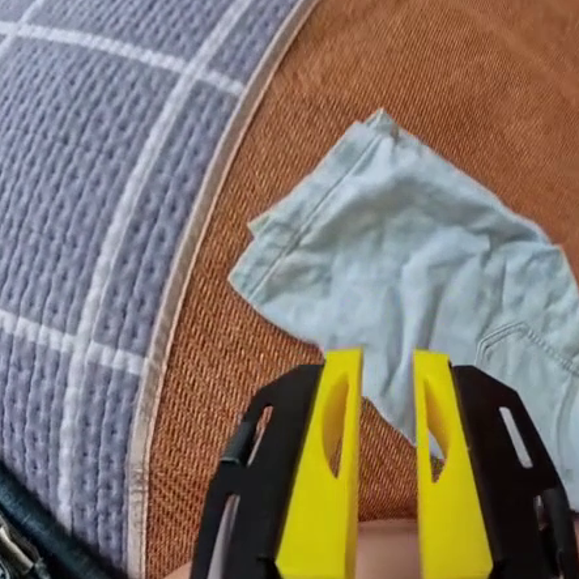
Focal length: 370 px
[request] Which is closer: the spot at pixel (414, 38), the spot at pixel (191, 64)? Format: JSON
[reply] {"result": "spot at pixel (191, 64)"}
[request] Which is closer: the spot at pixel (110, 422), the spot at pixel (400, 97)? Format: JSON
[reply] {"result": "spot at pixel (110, 422)"}
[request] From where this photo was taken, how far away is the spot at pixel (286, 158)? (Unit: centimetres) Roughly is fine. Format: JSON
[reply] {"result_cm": 36}
